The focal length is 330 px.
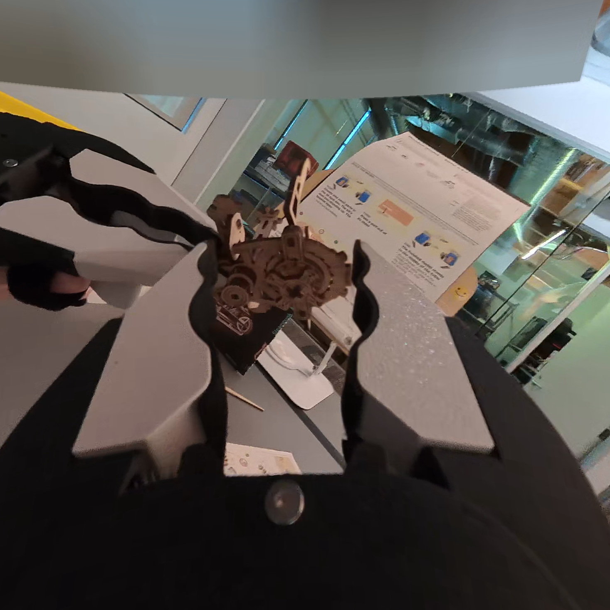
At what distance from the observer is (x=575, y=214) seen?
10.505 feet

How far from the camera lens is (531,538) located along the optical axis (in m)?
0.055

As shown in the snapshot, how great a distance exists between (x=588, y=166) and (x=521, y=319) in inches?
74.81

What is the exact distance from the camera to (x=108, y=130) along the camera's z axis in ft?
8.656

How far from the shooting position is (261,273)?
0.154 meters

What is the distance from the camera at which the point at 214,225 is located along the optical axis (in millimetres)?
162

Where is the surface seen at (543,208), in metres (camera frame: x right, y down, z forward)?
(3.447, -1.431, 4.928)

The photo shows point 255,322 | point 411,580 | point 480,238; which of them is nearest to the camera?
point 411,580

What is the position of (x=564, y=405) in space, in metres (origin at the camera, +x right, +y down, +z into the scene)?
(2.698, 1.011, 3.790)

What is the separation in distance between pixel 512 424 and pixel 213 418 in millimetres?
61

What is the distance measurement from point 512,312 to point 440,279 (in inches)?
185.69

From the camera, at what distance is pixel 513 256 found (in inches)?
192.04

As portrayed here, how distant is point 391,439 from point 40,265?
160 millimetres

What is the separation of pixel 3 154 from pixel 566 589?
229mm

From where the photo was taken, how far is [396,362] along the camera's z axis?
8.0 cm

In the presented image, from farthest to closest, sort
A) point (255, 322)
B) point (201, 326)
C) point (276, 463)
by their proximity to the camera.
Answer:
point (255, 322) > point (276, 463) > point (201, 326)

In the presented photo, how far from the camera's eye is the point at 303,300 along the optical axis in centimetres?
15.8

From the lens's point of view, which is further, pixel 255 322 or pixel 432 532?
pixel 255 322

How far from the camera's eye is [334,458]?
1.668 ft

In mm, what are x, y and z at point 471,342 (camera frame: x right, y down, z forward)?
(41, 8, 87)

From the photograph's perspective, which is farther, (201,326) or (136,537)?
(201,326)

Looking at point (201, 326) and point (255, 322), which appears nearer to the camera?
point (201, 326)

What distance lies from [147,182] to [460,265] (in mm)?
469
